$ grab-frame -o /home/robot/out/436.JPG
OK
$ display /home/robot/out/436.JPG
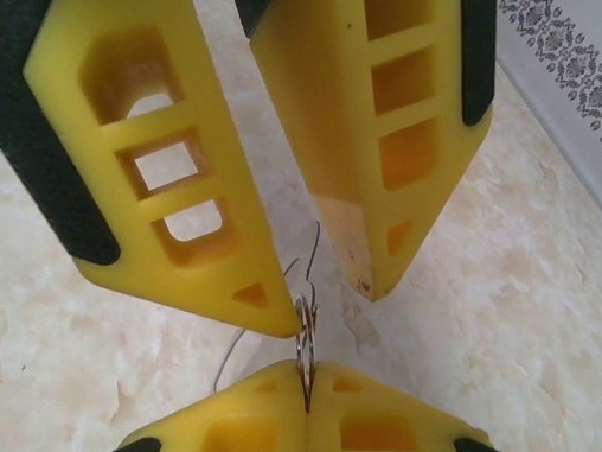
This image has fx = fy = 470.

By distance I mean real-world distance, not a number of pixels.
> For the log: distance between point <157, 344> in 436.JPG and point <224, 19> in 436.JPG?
40.2cm
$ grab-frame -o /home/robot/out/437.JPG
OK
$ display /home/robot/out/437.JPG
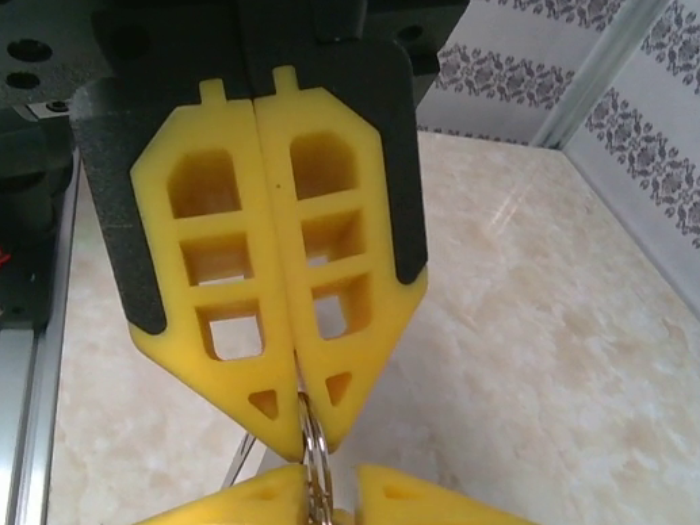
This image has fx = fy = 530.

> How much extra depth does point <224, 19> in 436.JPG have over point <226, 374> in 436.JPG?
21.8cm
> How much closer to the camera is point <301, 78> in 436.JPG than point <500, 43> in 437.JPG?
71.1cm
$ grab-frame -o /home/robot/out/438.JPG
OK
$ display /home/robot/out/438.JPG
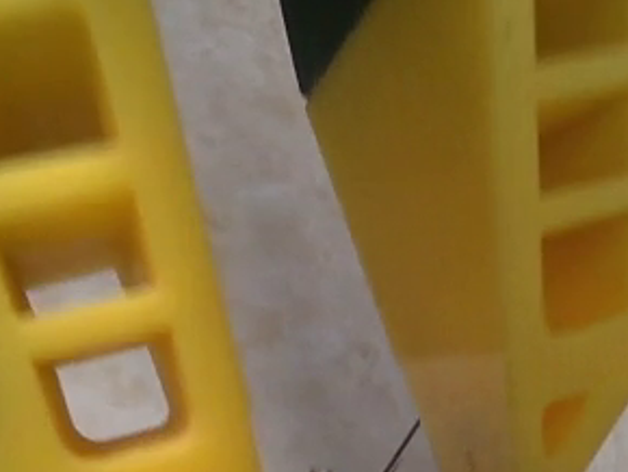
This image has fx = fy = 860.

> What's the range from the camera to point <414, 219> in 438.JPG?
9.1cm
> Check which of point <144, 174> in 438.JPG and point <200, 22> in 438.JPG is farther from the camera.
Point <200, 22> in 438.JPG
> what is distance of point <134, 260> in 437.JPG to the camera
8.3cm
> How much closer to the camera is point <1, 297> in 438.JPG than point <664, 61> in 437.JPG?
71.7cm
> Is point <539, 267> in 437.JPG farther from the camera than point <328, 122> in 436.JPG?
Yes
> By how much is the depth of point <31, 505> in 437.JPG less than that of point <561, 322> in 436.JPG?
18.5cm
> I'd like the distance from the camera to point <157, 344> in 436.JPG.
33.1cm
